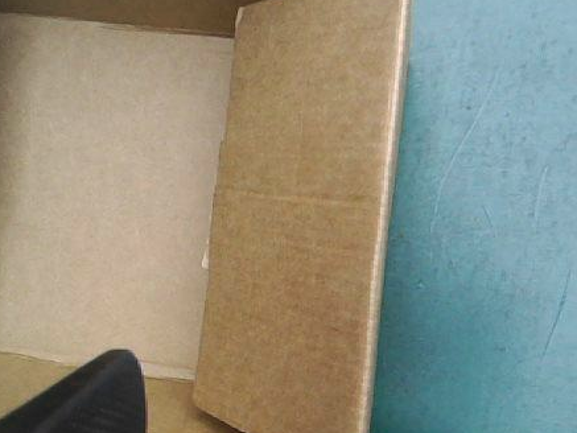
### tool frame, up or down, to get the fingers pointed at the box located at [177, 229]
down

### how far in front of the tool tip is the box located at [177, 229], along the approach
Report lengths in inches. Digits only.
8.1

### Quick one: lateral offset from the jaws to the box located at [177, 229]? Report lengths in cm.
9.7 to the left

